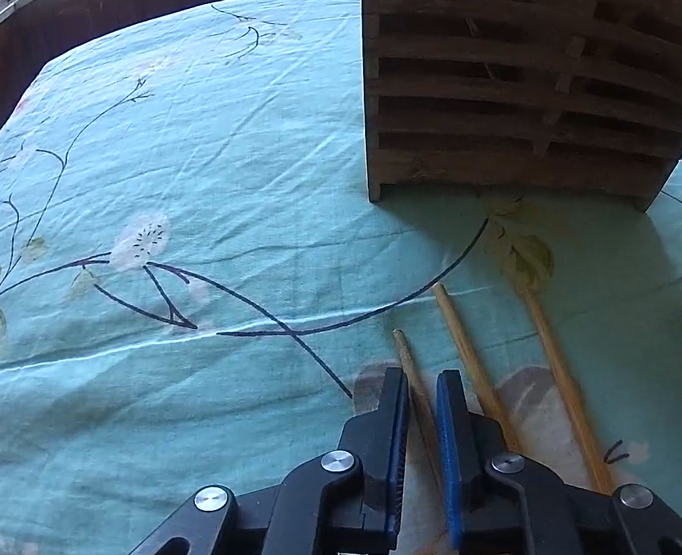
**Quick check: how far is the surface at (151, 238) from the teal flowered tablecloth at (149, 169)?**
Roughly 5.3 cm.

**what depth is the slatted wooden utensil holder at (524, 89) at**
It's roughly 13.2 cm from the lens.

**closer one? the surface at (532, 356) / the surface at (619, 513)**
The surface at (619, 513) is closest.

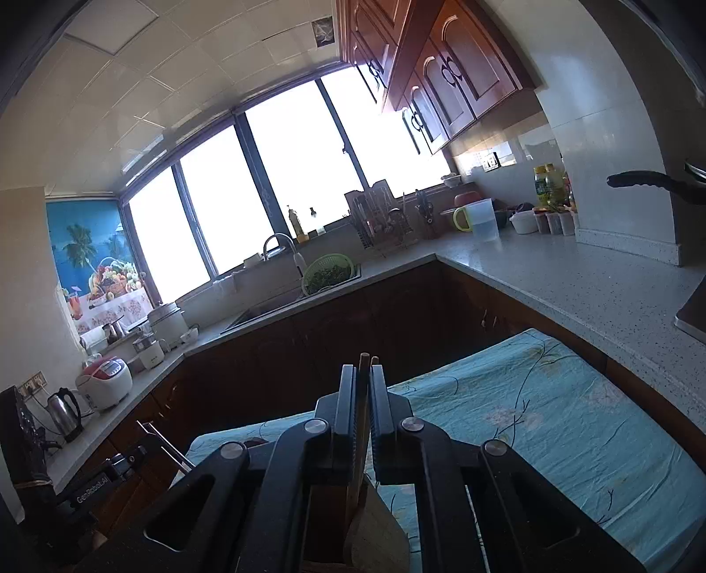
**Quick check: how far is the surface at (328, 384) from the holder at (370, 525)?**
Roughly 116.2 cm.

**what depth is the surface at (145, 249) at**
It's roughly 170.9 cm from the lens.

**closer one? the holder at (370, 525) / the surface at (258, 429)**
The holder at (370, 525) is closest.

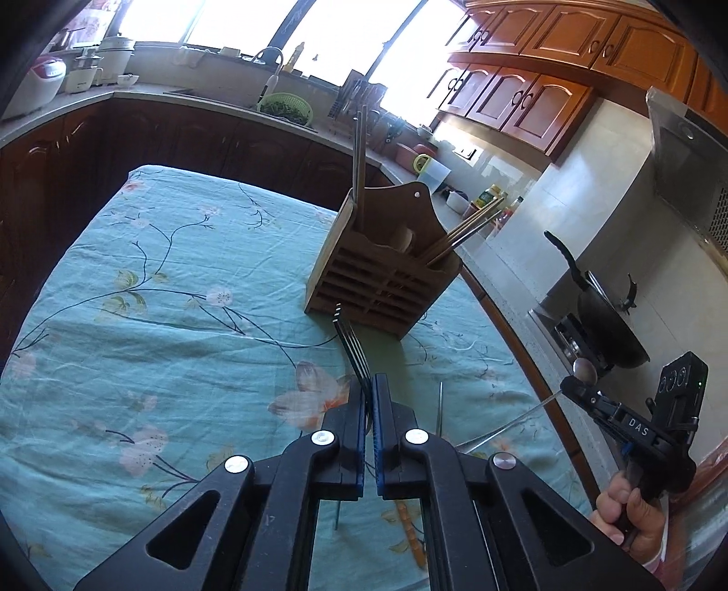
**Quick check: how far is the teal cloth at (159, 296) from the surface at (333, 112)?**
Roughly 166.4 cm.

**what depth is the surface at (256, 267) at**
It's roughly 35.8 cm from the lens.

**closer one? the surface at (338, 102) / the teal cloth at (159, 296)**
The teal cloth at (159, 296) is closest.

